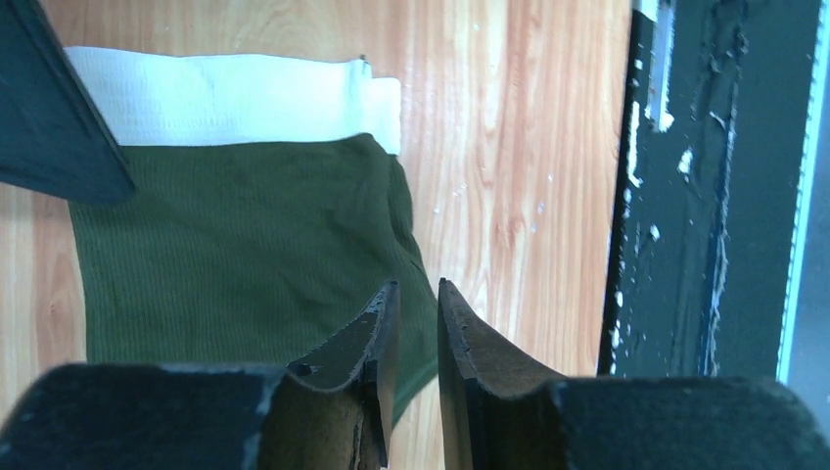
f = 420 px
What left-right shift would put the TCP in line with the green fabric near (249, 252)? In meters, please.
For the green fabric near (249, 252): 0.077m left.

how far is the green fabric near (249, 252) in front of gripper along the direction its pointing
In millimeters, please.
That'd be 34mm.

